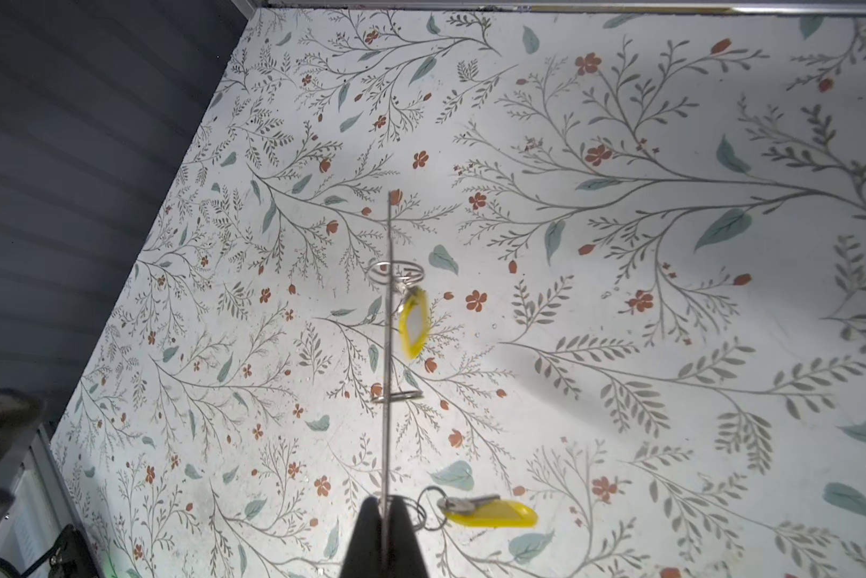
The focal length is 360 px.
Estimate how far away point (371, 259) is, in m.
0.345
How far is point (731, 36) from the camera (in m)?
0.241
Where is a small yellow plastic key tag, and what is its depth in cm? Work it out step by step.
Location: (487, 511)
Endpoints: (441, 511), (534, 511)
Size in the image = 534 − 441 = 93 px
Actual size ≈ 6.3 cm
Depth = focal length × actual size ÷ size in the image = 360 × 6.3 ÷ 93 = 24.4 cm
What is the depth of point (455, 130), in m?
0.329
